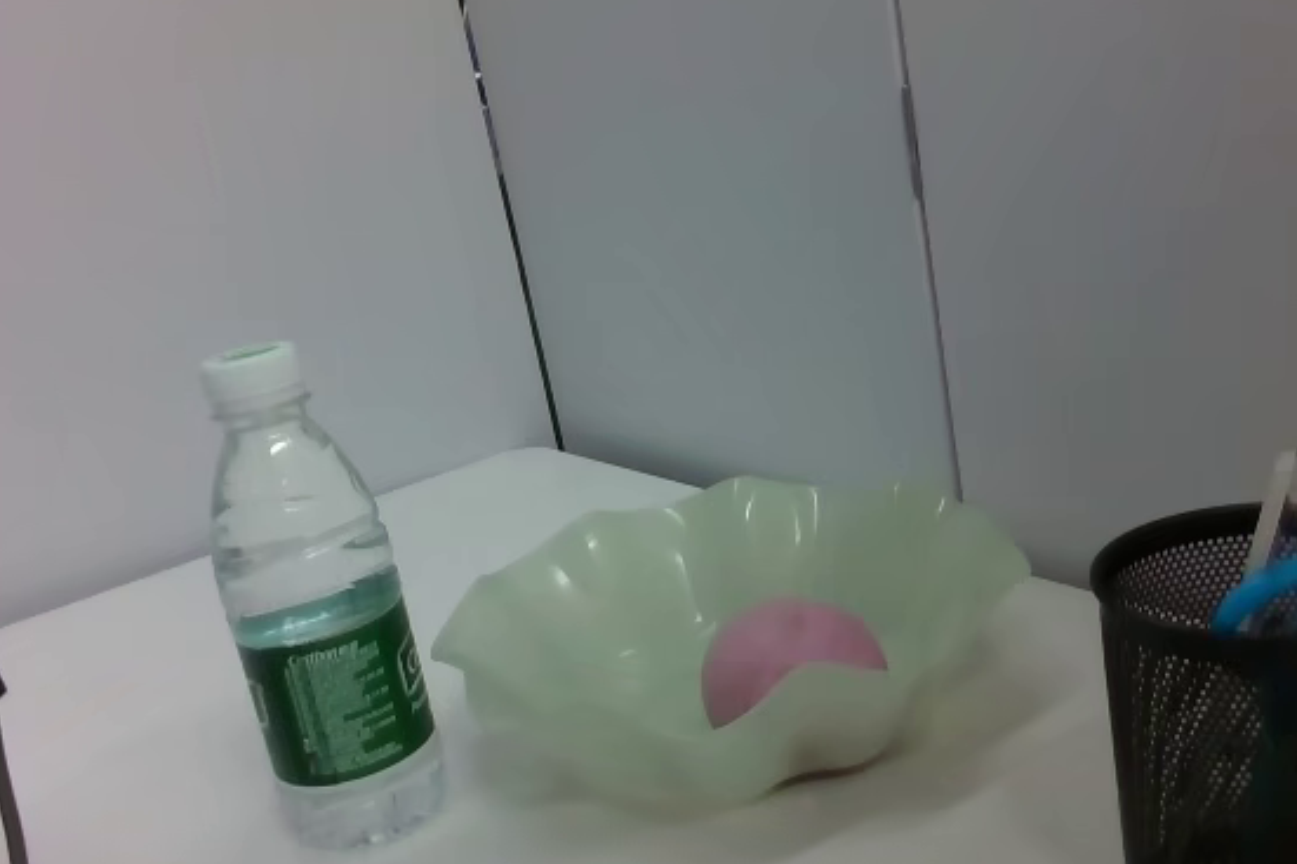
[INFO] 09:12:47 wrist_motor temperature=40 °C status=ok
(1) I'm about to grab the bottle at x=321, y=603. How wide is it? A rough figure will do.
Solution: Close to 6 cm.
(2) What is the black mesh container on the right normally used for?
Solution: Holding pens and small items
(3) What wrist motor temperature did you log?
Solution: 40 °C
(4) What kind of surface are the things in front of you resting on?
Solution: They are resting on a smooth white tabletop.
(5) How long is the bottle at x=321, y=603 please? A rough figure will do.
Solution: Best guess, 18 cm.
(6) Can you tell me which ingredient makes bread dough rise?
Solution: Yeast
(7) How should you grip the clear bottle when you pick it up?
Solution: Gently, so it isn't crushed
